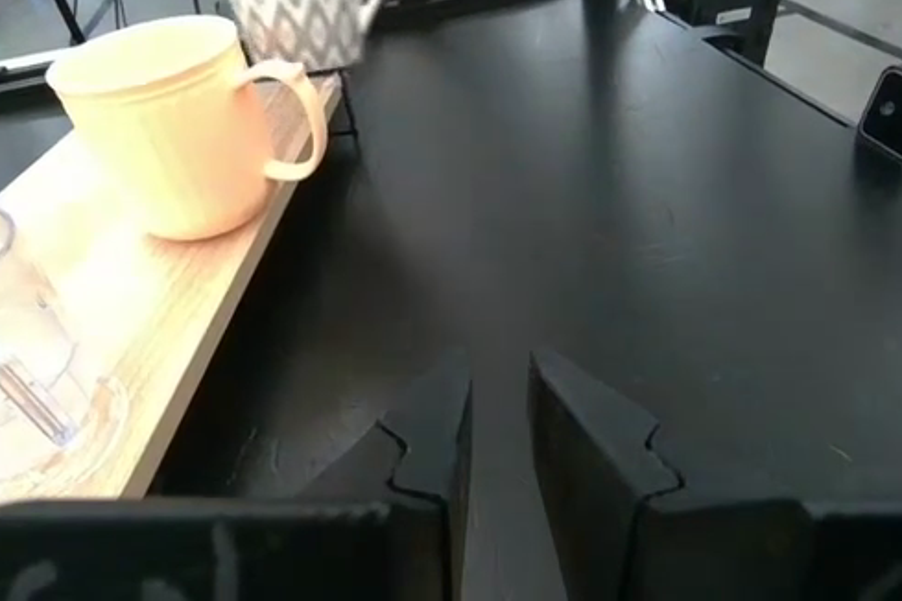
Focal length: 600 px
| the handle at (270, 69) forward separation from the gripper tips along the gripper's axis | 7.3 inches. |
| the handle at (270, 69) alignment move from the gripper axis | Left by 3.5 inches, up by 2.0 inches. |
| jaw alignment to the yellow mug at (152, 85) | Left by 5.2 inches, up by 1.8 inches. |
